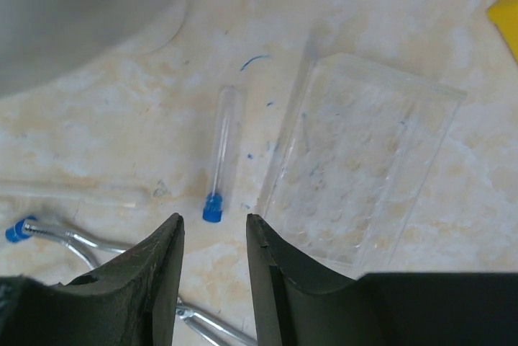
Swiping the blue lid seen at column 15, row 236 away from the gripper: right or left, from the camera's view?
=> Left.
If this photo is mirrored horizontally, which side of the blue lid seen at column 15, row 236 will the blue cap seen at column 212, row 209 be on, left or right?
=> Left.
